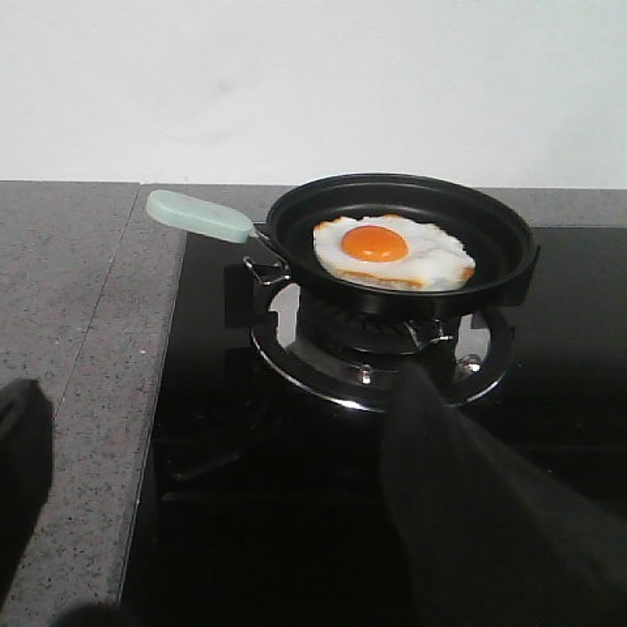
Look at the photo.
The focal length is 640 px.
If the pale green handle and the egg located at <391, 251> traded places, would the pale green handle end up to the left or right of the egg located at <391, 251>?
right
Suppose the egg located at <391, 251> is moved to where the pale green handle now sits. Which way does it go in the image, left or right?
left
